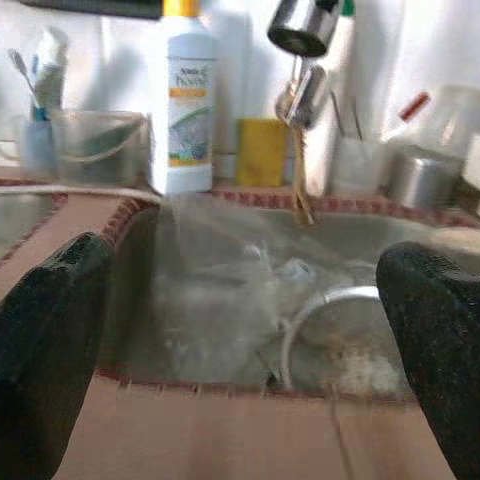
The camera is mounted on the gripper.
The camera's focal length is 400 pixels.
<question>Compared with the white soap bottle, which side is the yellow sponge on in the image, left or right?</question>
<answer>right</answer>
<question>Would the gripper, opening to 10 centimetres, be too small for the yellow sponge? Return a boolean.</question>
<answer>false</answer>
